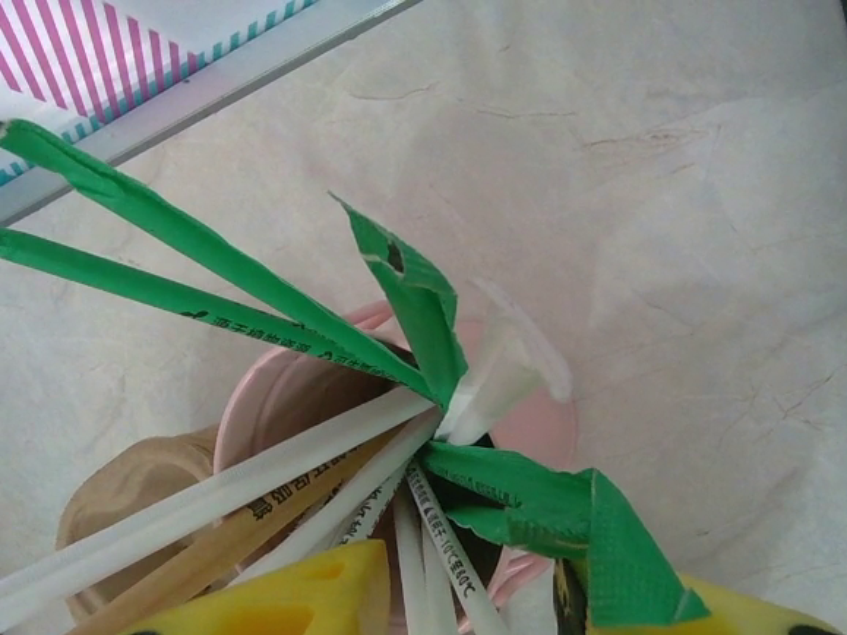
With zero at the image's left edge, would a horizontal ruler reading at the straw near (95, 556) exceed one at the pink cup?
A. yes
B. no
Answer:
B.
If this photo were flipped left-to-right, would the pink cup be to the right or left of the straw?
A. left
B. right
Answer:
A.
